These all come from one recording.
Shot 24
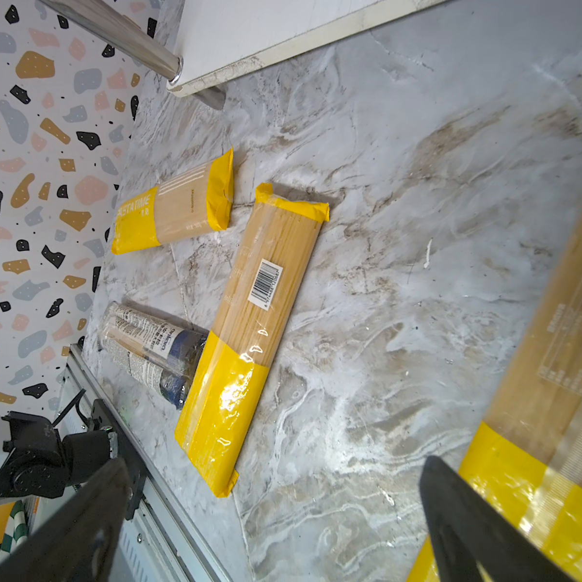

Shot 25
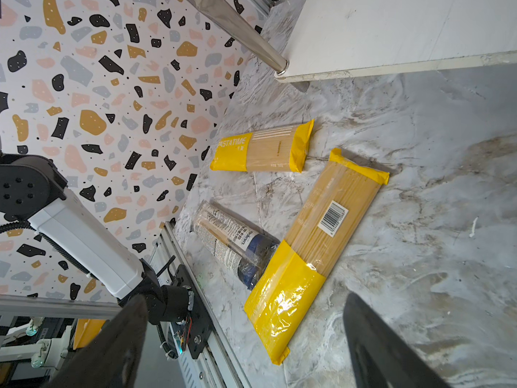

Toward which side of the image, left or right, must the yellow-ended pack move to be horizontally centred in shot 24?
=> right
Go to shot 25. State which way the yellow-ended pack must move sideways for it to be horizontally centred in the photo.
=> left
